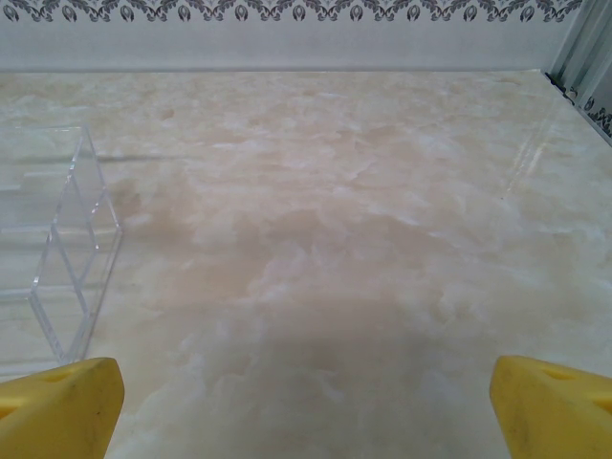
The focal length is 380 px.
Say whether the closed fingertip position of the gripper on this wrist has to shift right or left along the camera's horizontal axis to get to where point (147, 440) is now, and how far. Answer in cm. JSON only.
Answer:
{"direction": "left", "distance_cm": 6.8}

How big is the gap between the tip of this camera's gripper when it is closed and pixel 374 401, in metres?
0.091

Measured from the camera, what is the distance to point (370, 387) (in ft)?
0.568

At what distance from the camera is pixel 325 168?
28.3 cm

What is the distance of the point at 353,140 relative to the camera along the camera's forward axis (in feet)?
1.014

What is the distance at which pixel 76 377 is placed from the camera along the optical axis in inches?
3.08

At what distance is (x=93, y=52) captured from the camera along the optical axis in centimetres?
41.6

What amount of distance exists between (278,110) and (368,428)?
0.269m

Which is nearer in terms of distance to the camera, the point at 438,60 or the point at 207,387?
the point at 207,387

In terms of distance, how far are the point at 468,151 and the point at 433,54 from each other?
0.606 ft

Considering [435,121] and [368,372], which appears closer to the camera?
[368,372]

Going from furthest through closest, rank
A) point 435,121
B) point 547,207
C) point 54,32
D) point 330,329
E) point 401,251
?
1. point 54,32
2. point 435,121
3. point 547,207
4. point 401,251
5. point 330,329

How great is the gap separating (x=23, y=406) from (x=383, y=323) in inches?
6.24

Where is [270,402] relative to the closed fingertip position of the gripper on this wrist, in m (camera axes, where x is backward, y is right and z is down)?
(-0.075, -0.017, 0.040)

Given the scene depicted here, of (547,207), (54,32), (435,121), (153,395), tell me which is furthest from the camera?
(54,32)

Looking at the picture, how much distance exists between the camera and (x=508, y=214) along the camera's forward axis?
252 mm

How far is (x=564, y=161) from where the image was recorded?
0.294 metres

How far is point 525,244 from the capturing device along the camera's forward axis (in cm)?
23.4

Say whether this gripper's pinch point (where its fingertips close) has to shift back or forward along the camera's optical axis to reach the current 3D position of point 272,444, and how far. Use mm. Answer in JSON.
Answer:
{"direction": "forward", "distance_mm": 63}

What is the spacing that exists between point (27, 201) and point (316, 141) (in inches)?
8.39

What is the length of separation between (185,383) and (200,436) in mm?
25

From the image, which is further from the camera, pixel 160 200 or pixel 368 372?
pixel 160 200

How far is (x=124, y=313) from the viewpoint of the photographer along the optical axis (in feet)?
0.651

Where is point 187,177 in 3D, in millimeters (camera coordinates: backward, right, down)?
(-275, -86, -41)

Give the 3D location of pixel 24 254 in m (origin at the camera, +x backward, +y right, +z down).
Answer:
(-0.224, -0.170, 0.013)

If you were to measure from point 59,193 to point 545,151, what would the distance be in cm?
37.2

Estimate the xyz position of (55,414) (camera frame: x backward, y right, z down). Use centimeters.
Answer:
(-7.0, -4.7, 3.4)
